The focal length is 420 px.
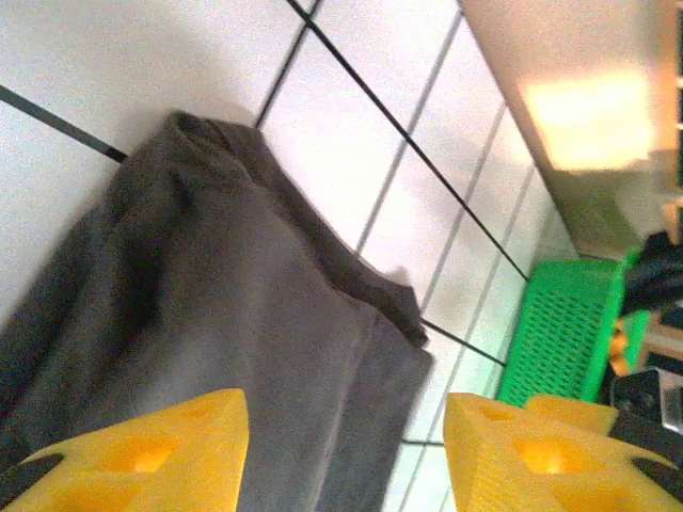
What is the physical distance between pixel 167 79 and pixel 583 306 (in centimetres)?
42.9

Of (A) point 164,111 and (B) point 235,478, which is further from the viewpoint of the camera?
(A) point 164,111

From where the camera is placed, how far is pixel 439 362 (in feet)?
1.226

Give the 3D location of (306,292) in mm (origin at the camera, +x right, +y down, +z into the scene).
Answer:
(-17, 18, 217)

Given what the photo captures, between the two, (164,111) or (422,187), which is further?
(422,187)

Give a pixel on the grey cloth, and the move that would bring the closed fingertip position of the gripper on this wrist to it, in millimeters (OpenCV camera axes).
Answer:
[213, 320], offset (-53, -9, 79)

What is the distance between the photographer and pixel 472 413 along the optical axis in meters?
0.079

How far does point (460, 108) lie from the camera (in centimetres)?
30.8

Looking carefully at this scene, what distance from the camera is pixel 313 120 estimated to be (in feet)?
0.702

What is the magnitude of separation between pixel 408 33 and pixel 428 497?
0.418 meters

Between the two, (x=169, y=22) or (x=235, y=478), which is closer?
(x=235, y=478)

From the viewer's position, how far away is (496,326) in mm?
453

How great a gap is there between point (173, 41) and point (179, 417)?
0.466 feet

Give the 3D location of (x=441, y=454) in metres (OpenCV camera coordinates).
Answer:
(0.103, 0.198, 0.423)

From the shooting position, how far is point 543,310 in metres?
0.463

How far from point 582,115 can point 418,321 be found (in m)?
0.237

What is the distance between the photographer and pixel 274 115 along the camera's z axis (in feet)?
0.647

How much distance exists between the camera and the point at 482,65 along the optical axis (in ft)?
1.039
